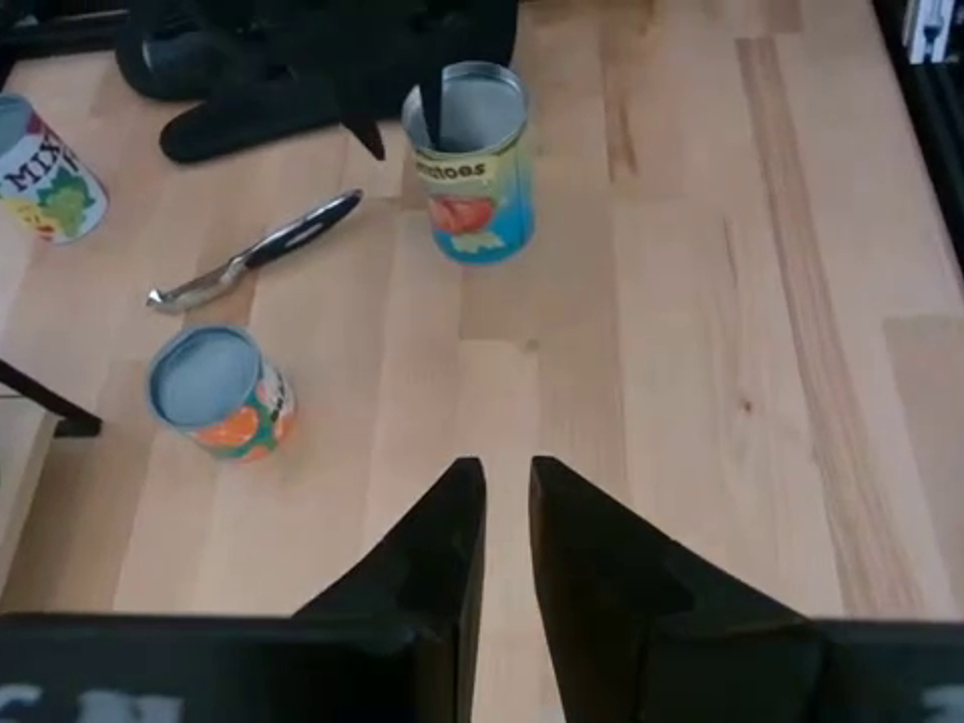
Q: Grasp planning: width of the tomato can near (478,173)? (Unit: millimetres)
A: 63 mm.
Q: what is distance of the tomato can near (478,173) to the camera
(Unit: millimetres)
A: 343 mm.
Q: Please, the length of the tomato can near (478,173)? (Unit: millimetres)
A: 113 mm.
